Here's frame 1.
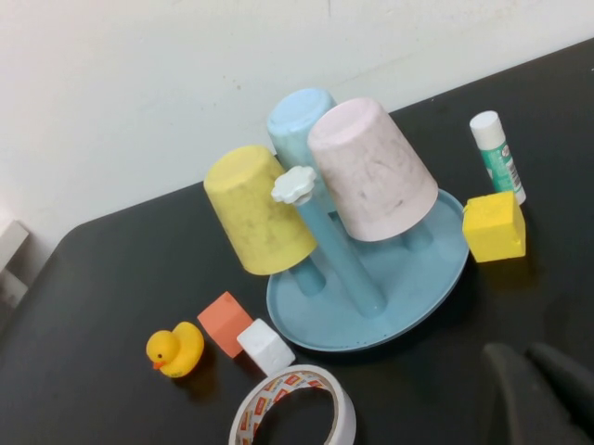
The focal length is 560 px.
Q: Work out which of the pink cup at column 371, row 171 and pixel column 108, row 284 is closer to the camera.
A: pink cup at column 371, row 171
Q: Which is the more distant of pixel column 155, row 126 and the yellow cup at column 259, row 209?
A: pixel column 155, row 126
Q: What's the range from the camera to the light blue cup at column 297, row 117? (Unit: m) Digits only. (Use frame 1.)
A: 0.396
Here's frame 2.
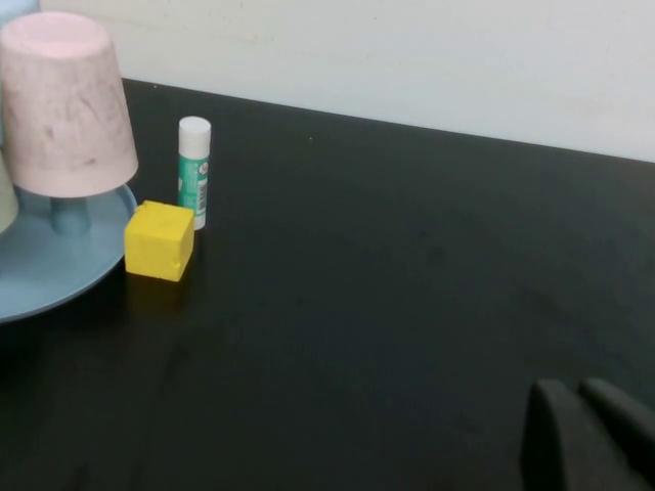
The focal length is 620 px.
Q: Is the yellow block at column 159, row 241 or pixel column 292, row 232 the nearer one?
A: yellow block at column 159, row 241
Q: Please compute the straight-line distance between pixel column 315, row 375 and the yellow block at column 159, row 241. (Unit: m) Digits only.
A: 0.118
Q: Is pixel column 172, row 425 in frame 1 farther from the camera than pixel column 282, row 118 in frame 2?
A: No
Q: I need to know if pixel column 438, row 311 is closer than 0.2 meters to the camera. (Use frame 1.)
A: No
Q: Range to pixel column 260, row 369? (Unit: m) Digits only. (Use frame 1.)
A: 0.420
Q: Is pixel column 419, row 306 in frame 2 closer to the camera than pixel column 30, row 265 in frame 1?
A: Yes
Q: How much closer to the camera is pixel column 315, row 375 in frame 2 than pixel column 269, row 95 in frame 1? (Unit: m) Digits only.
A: 0.253
